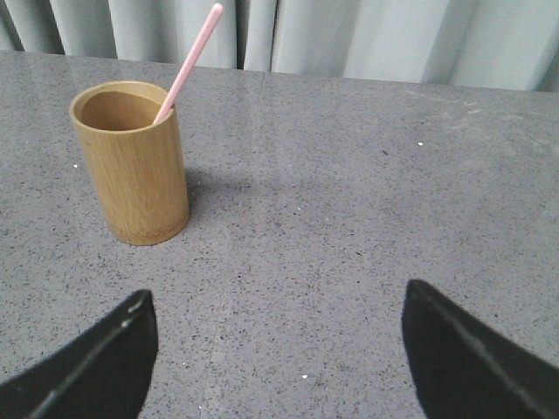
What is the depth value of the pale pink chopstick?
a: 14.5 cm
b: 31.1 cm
b
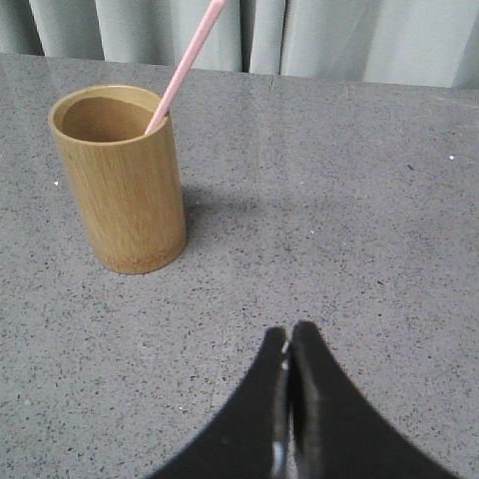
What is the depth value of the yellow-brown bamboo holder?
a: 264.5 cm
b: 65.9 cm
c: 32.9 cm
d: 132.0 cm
c
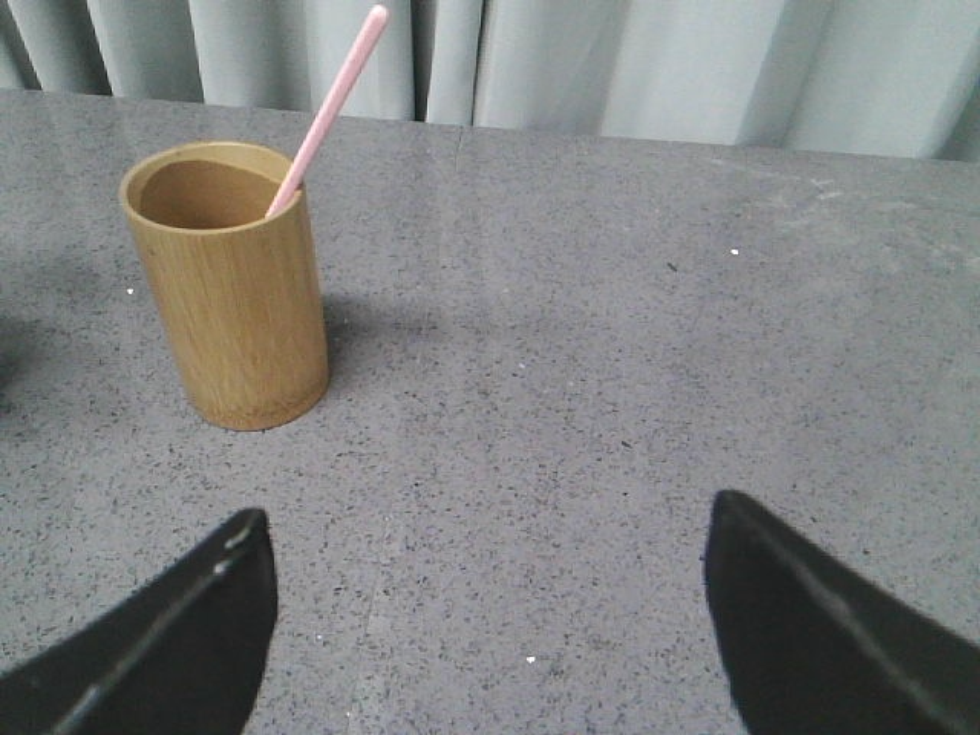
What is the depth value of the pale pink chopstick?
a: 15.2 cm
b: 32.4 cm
b
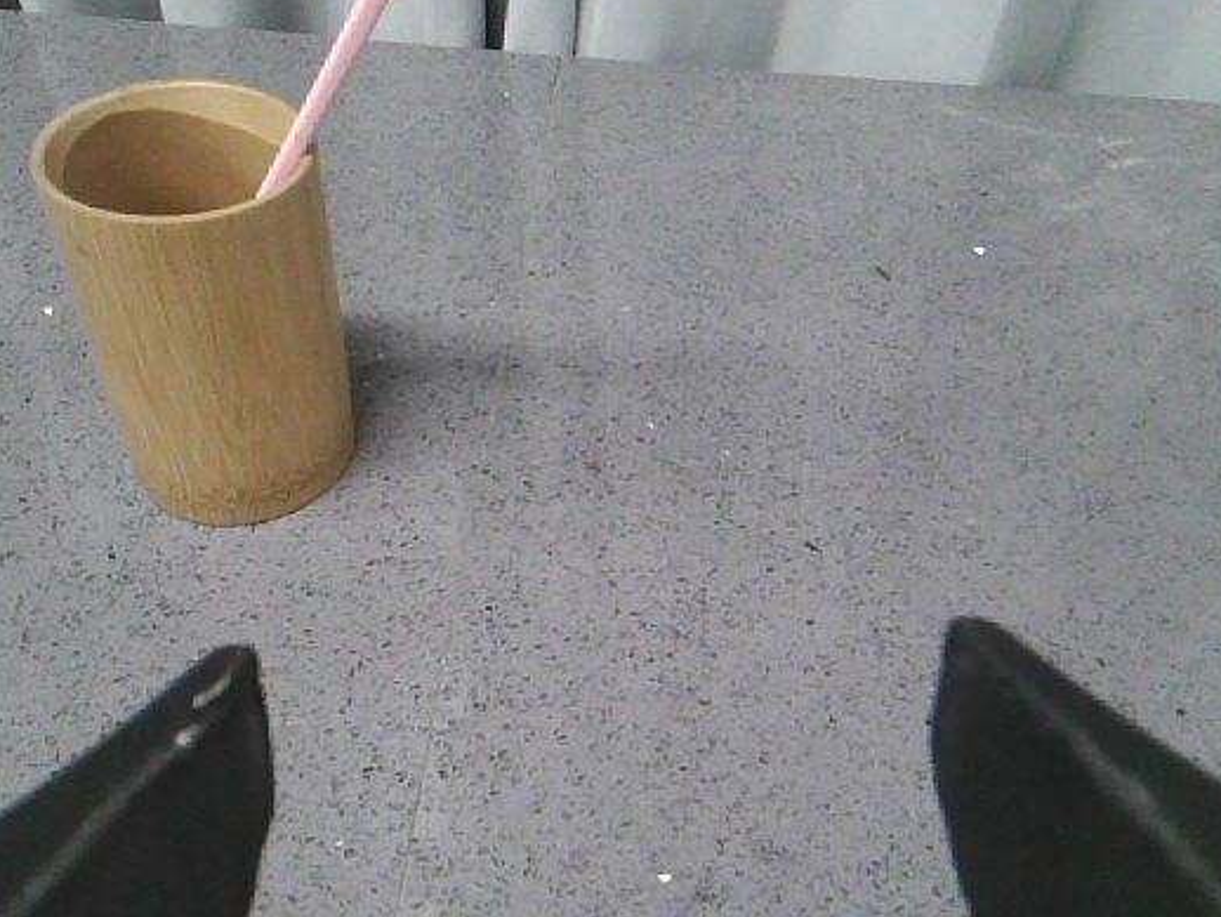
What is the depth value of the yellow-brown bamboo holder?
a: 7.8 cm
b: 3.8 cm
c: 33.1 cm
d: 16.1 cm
c
